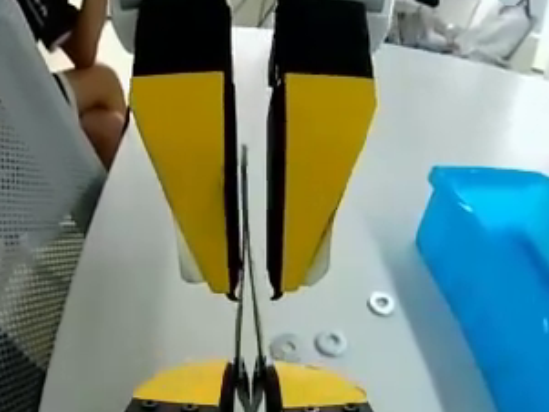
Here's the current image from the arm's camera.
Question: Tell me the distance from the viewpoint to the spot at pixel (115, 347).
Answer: 15.9cm

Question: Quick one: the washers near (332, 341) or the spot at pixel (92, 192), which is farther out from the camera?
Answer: the spot at pixel (92, 192)

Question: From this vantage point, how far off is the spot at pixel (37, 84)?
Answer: 21.2cm

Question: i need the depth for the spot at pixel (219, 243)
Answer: 7.5cm

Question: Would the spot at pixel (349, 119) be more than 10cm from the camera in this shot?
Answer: no

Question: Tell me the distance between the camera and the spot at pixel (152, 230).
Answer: 22.6cm

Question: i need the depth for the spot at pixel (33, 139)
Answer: 21.7cm

